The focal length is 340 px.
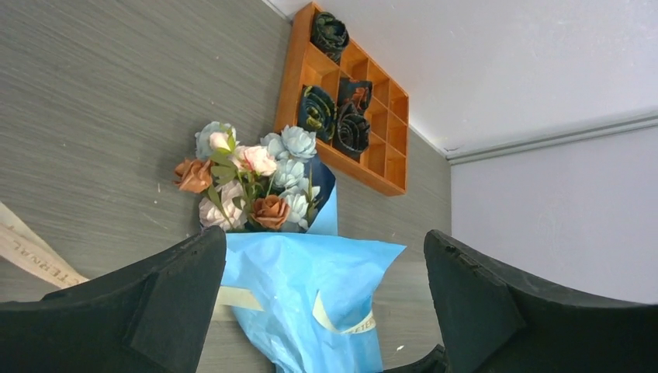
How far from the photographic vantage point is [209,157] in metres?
0.385

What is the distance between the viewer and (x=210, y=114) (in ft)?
1.528

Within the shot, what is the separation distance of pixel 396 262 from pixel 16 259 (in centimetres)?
65.1

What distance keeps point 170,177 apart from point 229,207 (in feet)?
0.272

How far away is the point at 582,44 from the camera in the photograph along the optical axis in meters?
0.629

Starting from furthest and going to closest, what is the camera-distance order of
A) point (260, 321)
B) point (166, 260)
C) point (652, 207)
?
point (652, 207) → point (260, 321) → point (166, 260)

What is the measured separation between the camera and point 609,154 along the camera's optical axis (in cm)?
84.0

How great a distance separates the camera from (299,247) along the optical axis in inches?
17.33

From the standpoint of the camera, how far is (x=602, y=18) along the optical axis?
573 millimetres

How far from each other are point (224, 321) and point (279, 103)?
13.51 inches

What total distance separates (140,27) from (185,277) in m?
0.423

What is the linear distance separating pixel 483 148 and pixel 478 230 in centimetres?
25.6

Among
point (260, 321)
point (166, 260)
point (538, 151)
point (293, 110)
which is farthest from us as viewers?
point (538, 151)

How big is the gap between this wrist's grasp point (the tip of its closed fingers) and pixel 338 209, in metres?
0.495

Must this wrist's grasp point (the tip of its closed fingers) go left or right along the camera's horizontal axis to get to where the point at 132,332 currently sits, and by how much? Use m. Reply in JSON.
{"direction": "left", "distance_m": 0.043}

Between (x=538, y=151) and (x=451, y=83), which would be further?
(x=538, y=151)

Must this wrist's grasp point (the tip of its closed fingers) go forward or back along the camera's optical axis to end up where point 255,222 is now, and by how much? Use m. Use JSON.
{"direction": "forward", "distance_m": 0.272}

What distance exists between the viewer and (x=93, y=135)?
0.356m

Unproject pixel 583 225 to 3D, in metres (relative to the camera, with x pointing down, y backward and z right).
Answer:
(0.093, -0.831, 0.638)

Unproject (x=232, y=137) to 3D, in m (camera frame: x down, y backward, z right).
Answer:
(-0.063, -0.415, -0.119)

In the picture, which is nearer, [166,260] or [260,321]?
[166,260]

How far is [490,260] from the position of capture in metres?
0.098

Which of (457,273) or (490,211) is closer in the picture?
(457,273)

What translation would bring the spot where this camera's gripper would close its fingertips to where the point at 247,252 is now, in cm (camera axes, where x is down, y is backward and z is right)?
(6.1, -26.2, -9.7)

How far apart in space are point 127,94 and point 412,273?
0.687 meters

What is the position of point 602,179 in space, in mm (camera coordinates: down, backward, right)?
(-24, -834, 689)

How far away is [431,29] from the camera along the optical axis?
63.3 centimetres
